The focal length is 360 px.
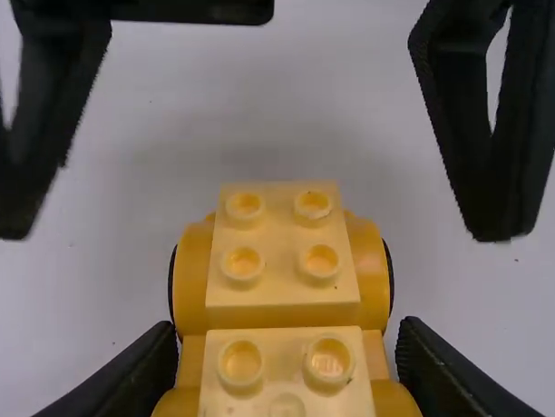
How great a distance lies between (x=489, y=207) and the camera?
7.1 centimetres

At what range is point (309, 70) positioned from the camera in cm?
21.2

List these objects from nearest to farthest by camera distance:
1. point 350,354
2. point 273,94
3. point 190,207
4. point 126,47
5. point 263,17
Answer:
point 350,354 < point 263,17 < point 190,207 < point 273,94 < point 126,47

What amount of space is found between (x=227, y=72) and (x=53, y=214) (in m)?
0.12

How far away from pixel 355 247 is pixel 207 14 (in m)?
0.09

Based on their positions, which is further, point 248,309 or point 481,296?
point 481,296

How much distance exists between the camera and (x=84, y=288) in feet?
0.40

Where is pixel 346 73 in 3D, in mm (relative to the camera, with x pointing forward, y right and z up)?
(210, 41, 80)

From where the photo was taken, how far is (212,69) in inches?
8.36

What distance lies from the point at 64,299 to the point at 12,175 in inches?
2.75

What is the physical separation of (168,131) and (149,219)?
5.5cm

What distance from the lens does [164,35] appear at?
24.1 cm

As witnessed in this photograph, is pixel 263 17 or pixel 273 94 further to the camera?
pixel 273 94

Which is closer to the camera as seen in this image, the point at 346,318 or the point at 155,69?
the point at 346,318

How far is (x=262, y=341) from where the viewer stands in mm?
66

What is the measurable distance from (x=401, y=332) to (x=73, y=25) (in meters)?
0.12

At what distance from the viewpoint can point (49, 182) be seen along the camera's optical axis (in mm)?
75

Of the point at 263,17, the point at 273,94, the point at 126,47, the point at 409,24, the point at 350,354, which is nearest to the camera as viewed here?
the point at 350,354

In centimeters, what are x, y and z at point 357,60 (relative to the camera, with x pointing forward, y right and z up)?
(22.0, 5.0, 9.2)

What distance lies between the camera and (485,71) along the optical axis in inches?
3.74

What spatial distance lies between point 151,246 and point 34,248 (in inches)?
1.69

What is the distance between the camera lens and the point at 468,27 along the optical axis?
9.7 cm

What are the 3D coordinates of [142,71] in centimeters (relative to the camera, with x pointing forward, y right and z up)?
(21.2, -8.0, 8.1)
